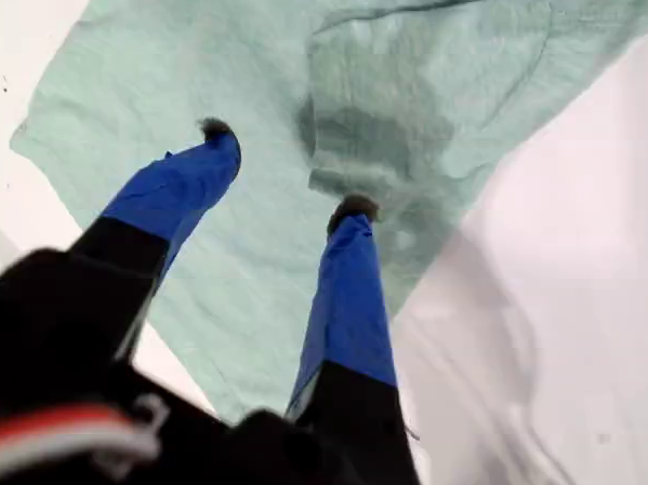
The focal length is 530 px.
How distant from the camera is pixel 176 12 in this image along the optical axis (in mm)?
279

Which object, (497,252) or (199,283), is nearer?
(497,252)

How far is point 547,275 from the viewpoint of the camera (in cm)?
25.0

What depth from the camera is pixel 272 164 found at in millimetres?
280

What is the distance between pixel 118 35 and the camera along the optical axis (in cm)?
29.6

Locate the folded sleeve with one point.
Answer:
[420, 103]

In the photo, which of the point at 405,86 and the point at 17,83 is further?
the point at 17,83

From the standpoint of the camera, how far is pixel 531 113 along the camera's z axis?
0.745 feet

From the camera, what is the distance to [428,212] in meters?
0.26

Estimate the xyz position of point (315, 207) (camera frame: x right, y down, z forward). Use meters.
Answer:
(-0.005, -0.018, 0.279)

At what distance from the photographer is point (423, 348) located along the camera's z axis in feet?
0.95

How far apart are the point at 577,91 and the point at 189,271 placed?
23.5 centimetres

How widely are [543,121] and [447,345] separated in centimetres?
12.4

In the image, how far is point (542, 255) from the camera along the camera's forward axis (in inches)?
9.75

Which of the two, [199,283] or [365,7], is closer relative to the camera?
[365,7]

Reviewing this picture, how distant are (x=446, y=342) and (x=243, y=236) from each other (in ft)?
0.42

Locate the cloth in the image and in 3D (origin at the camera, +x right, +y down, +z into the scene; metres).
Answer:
(258,49), at (-0.033, -0.096, 0.266)

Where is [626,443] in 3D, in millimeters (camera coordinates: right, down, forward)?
(150, 100, 263)

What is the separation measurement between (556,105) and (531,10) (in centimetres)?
3.9
